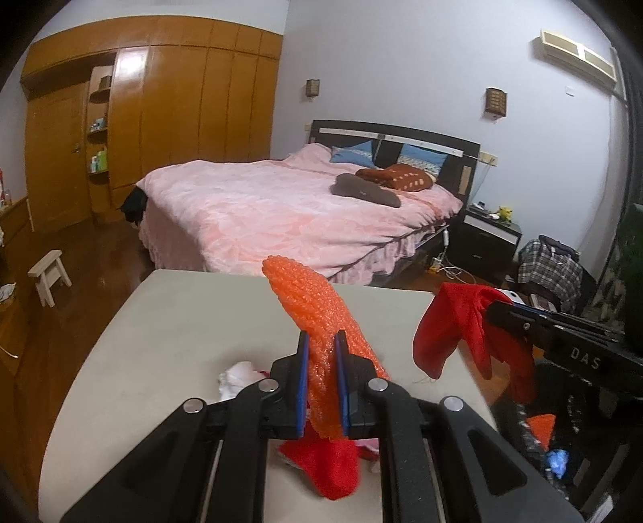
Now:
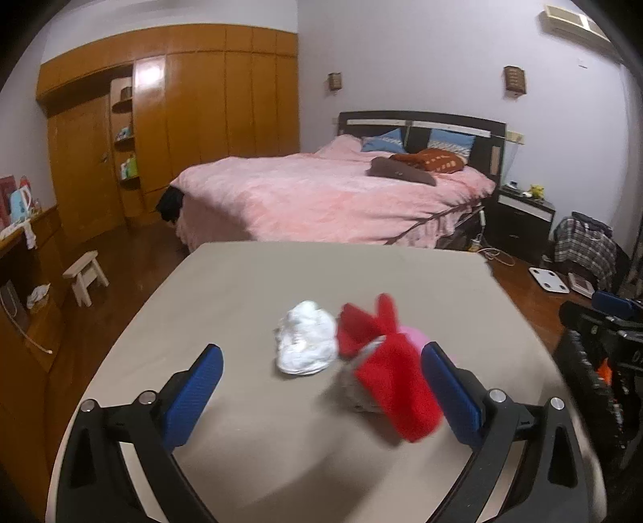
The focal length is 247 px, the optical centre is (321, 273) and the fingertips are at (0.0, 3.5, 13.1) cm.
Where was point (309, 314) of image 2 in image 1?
[246, 376]
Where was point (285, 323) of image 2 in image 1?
[224, 380]
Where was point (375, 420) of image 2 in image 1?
[302, 475]
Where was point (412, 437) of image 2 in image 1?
[331, 497]
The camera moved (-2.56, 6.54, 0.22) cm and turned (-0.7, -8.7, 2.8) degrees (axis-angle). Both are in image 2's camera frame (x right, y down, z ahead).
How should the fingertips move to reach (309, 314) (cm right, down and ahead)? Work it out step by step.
Same point in image 1: (246, 376)
Lens distortion: too large to triangulate
Depth by eye ≈ 23.4 cm
Right of the camera = (x − centre x) × depth ÷ focal length = (309 − 321) × 23.4 ÷ 247 = -1.1 cm
Down from the camera = (y − centre y) × depth ÷ focal length = (314 − 273) × 23.4 ÷ 247 = 3.9 cm
From the fingertips = (right, down, depth) − fingertips = (-1.1, 3.9, 23.4) − (0.0, 3.5, 13.1) = (-1.1, 0.4, 10.3) cm
If I closed now, would that point be between the fingertips? no
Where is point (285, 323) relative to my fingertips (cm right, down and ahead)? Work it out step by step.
Same point in image 1: (224, 380)
Lens distortion: too large to triangulate
Depth by eye ≈ 24.8 cm
Right of the camera = (x − centre x) × depth ÷ focal length = (285 − 321) × 24.8 ÷ 247 = -3.6 cm
Down from the camera = (y − centre y) × depth ÷ focal length = (323 − 273) × 24.8 ÷ 247 = 5.0 cm
From the fingertips = (right, down, depth) − fingertips = (-3.6, 5.0, 24.8) − (0.0, 3.5, 13.1) = (-3.6, 1.5, 11.7) cm
If I closed now, would that point be between the fingertips? no
